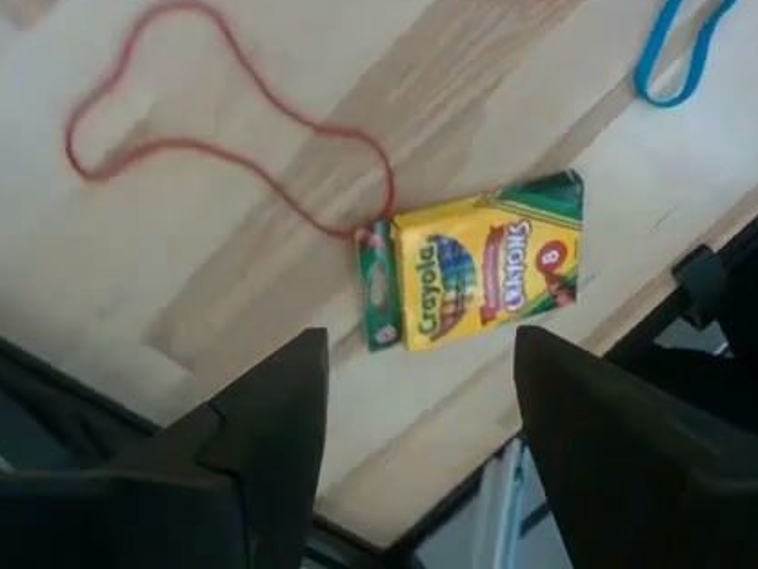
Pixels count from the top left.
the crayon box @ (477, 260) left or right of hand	Right
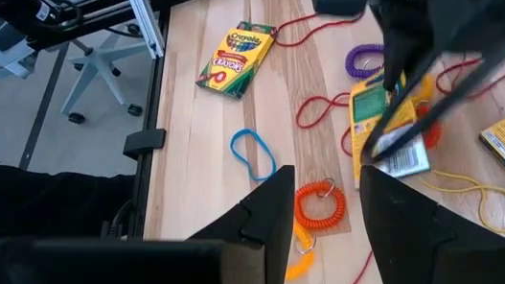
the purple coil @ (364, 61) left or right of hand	Right
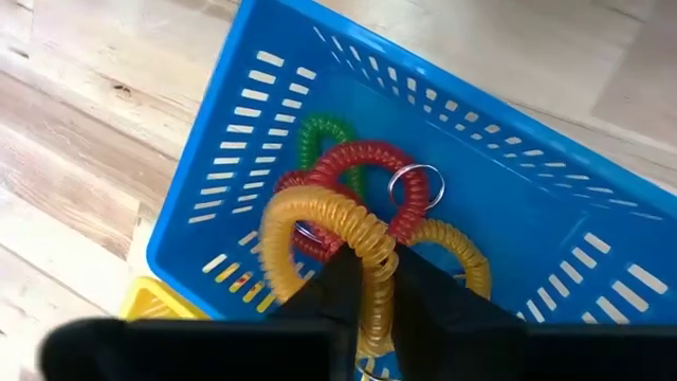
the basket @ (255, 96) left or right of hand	Left
